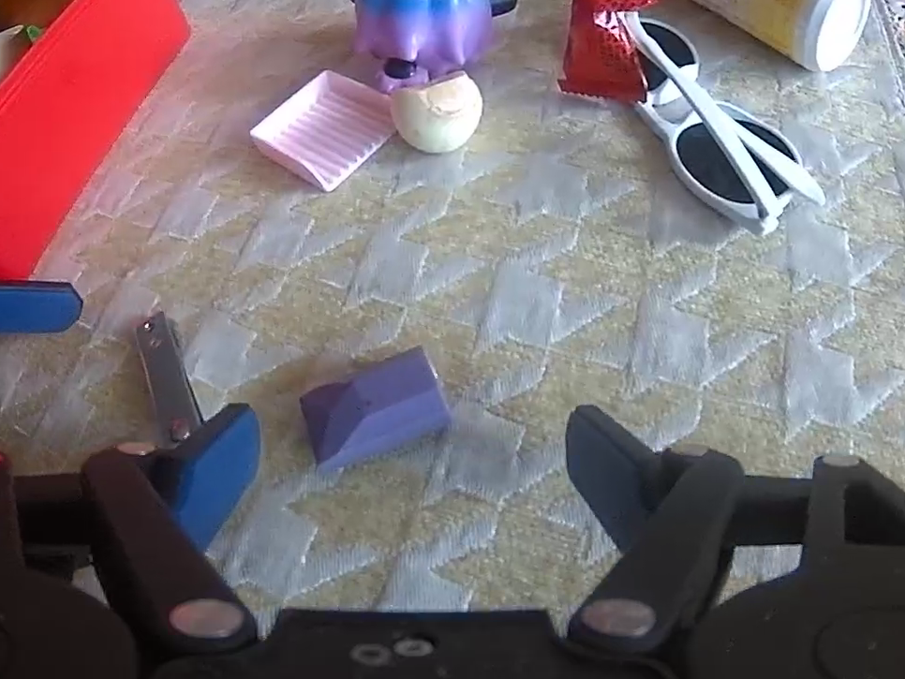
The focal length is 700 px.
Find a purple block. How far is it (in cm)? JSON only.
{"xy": [391, 404], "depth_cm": 16.8}
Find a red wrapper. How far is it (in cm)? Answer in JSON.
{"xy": [599, 66], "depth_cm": 22.5}
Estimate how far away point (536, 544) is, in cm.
15.5
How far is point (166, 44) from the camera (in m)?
0.313
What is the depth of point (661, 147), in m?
0.223
